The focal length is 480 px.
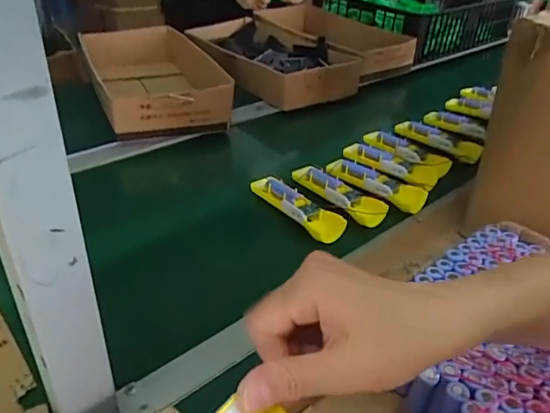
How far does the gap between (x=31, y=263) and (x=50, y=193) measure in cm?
4.5

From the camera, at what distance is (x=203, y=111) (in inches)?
31.09

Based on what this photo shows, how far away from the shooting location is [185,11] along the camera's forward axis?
4.125ft

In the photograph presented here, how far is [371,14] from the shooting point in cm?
108.8

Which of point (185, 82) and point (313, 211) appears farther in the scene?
point (185, 82)

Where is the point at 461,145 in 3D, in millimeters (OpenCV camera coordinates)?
(308, -101, 794)

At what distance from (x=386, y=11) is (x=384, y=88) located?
164 mm

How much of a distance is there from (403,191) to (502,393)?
1.163ft

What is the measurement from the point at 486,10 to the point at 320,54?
497 mm

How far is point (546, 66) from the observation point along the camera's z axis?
1.807 feet

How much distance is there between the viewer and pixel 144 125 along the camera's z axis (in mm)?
775

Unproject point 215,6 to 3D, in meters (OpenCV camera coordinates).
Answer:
(-0.144, -0.486, 1.167)

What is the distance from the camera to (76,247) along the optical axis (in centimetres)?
28.8

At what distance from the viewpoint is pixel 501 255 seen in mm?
511

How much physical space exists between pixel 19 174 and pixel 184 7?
3.701ft

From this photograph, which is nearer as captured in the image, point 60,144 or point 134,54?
point 60,144

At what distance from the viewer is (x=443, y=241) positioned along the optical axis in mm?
654

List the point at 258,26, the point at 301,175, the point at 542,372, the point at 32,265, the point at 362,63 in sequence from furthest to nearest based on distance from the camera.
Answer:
the point at 258,26 > the point at 362,63 > the point at 301,175 > the point at 542,372 > the point at 32,265

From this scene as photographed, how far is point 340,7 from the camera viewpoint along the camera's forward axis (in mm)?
1170

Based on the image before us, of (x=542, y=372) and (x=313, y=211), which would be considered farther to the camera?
(x=313, y=211)

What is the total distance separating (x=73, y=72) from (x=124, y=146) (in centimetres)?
36.4

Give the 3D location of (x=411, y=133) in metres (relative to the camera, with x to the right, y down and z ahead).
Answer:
(0.243, -0.130, 0.856)

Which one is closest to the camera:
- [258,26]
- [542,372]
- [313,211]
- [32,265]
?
[32,265]
